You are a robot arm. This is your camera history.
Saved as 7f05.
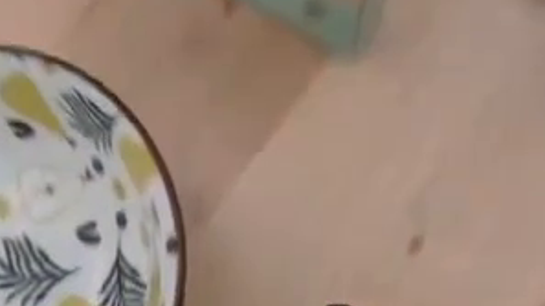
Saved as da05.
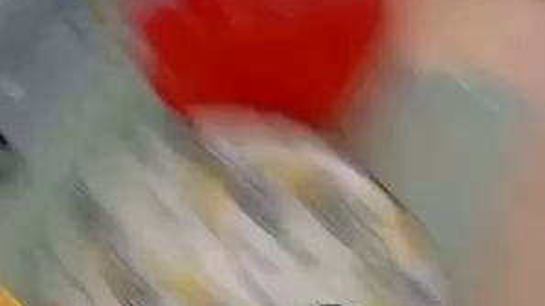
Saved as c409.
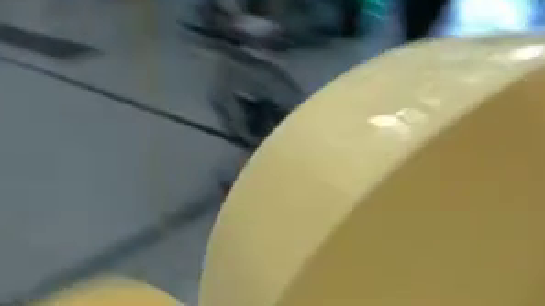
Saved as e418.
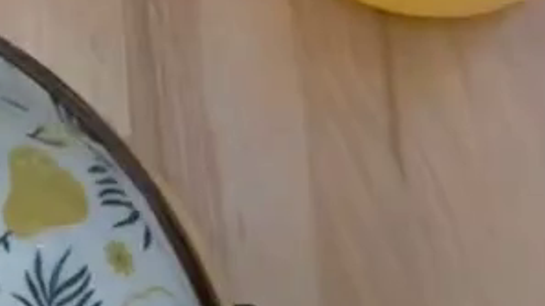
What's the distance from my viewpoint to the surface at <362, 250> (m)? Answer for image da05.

0.220 metres.

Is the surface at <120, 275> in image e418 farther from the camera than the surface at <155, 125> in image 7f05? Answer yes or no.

No.

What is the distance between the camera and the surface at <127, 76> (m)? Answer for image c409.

3.813 metres.

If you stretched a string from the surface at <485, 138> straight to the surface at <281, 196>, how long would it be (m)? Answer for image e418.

0.057 metres.

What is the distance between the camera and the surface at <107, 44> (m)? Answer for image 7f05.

0.206 metres.

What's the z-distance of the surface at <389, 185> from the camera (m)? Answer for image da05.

0.281 metres.

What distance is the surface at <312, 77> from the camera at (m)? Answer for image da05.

0.254 metres.

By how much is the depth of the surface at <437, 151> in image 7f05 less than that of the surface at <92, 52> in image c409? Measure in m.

4.031 metres.

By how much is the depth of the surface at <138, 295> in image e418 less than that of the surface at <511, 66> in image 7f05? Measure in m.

0.092 metres.

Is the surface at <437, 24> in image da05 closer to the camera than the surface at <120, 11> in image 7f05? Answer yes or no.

No.

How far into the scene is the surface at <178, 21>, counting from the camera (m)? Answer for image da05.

0.237 metres.

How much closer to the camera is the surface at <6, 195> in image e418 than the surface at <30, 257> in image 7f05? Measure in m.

0.062 metres.

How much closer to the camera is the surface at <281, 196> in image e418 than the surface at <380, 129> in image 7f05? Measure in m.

0.042 metres.

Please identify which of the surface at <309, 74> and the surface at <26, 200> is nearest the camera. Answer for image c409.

The surface at <26, 200>.

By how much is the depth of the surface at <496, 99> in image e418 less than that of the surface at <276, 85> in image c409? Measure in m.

2.304 metres.

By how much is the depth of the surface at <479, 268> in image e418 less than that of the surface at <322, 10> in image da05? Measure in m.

0.072 metres.

